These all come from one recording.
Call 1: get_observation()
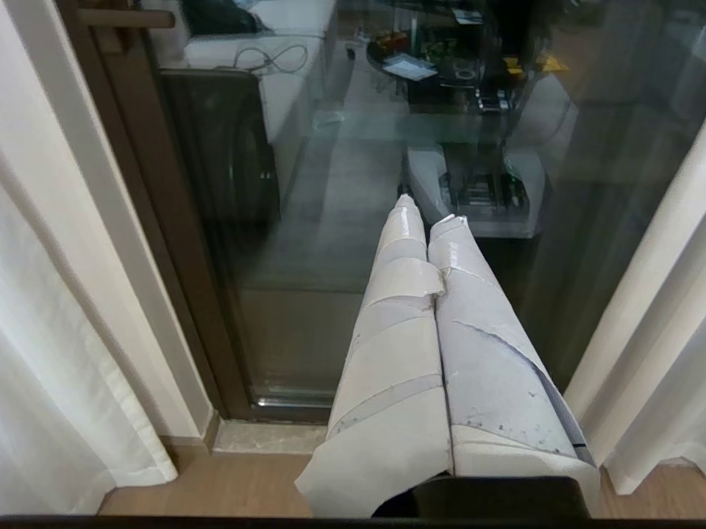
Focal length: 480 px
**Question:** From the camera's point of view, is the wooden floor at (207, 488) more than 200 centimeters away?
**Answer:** no

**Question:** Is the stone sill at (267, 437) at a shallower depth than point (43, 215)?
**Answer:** no

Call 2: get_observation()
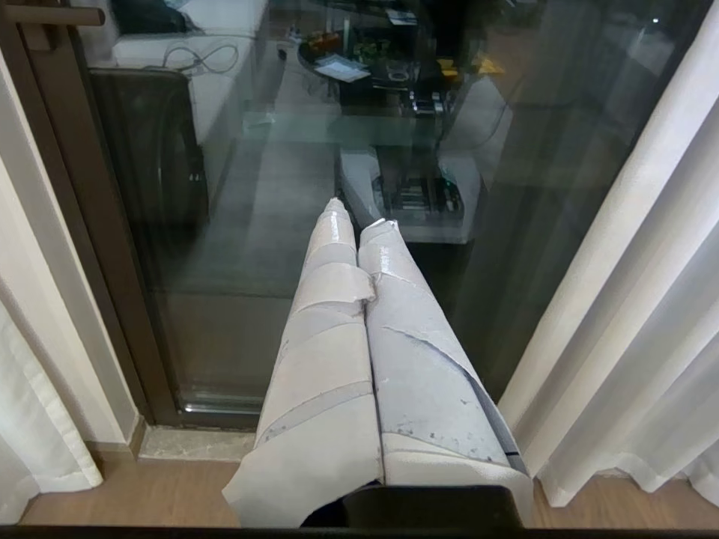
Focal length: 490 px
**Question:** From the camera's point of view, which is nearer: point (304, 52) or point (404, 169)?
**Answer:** point (304, 52)

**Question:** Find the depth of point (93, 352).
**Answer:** 95.1 centimeters

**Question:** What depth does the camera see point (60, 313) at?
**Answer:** 81.7 centimeters

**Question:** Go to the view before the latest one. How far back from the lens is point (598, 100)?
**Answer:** 64.9 centimeters

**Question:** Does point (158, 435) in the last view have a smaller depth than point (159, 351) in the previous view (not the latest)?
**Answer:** no

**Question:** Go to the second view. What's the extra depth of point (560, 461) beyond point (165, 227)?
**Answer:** 24.9 centimeters

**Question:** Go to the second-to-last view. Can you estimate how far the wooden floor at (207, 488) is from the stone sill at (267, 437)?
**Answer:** 19.0 centimeters

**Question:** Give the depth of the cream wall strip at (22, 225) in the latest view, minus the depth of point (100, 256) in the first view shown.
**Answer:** -11.9 centimeters

